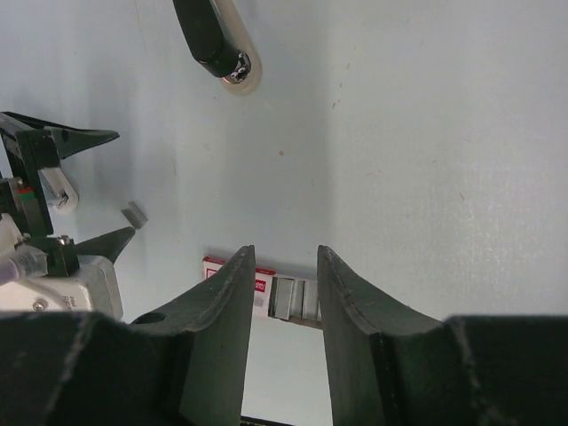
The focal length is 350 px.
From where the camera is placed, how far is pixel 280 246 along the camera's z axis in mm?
302

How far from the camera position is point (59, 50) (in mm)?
351

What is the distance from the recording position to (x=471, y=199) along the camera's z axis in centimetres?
25.1

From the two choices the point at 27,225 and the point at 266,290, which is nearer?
the point at 27,225

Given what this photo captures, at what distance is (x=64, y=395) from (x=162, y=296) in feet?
1.11

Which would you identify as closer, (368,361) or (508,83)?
(368,361)

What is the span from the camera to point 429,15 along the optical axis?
246 millimetres

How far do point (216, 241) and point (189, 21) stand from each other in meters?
0.18

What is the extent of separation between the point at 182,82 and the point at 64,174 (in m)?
0.16

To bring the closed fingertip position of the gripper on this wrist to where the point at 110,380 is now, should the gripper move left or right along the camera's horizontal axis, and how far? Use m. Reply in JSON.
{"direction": "left", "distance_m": 0.018}

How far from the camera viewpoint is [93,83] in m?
0.34

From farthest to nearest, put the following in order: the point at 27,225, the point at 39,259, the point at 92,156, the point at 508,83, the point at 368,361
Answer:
the point at 92,156, the point at 508,83, the point at 27,225, the point at 39,259, the point at 368,361

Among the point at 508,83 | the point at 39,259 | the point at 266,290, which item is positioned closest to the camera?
the point at 39,259

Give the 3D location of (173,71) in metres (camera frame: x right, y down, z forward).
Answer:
(-0.104, -0.131, 0.314)

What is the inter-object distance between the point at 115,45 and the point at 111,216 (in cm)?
16.6

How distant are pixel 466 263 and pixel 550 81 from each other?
13.5 centimetres

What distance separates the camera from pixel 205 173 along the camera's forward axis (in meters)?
0.32

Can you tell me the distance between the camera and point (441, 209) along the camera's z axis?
0.26 metres

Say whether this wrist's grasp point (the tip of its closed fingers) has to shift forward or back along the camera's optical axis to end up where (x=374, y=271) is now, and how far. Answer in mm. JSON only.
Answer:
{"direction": "forward", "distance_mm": 131}

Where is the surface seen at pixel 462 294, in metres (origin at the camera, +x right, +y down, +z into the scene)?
(0.132, 0.060, 0.261)

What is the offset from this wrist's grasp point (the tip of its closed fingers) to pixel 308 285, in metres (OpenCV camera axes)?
(0.018, 0.042, 0.145)

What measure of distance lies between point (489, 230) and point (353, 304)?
211mm

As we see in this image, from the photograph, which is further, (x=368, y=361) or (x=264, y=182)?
(x=264, y=182)

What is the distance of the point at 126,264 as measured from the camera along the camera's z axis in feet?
1.17

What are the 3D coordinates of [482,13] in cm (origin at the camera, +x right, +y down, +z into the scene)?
(13.3, -13.9, 23.5)

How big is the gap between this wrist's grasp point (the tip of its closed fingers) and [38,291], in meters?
0.12

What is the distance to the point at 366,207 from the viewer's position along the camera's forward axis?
10.85 inches
